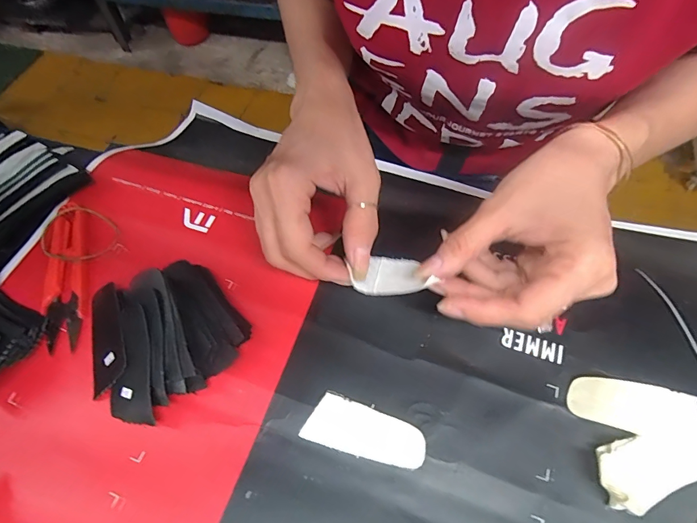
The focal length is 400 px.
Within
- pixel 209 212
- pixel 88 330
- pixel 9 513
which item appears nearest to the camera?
pixel 9 513

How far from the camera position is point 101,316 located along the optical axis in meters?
0.266

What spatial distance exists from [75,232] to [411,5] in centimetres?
28.3

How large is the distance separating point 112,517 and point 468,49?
346 millimetres

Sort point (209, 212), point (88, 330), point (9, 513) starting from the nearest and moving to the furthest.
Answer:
point (9, 513) < point (88, 330) < point (209, 212)

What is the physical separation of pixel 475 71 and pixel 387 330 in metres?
0.182

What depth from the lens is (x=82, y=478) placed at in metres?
0.223

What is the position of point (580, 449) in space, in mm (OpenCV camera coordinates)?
(131, 107, 237)

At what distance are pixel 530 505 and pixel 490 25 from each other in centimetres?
27.0

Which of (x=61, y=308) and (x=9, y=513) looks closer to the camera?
(x=9, y=513)

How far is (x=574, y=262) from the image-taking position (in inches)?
7.72

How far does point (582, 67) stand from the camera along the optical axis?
0.817ft

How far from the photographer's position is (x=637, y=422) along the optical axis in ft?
0.751

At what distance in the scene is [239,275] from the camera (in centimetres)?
28.8

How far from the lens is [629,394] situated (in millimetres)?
235

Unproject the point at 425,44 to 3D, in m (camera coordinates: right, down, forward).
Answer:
(0.049, -0.140, 0.264)

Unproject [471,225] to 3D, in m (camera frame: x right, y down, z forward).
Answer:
(0.068, -0.020, 0.228)

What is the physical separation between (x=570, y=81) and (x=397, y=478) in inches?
10.28

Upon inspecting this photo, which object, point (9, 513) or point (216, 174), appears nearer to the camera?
point (9, 513)

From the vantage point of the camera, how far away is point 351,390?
0.814ft

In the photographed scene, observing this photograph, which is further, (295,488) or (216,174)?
(216,174)

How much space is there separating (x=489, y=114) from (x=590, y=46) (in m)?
0.079

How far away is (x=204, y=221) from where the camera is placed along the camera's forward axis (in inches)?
12.12
